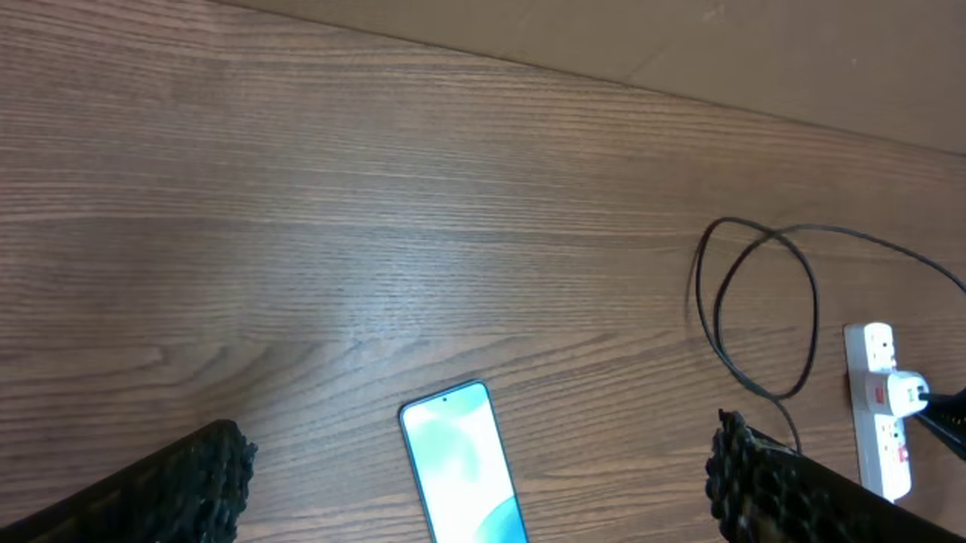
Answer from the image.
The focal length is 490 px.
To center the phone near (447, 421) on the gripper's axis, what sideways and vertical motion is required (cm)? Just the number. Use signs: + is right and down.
-2.9, 20.6

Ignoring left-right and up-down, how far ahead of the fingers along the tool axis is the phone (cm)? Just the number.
22.7

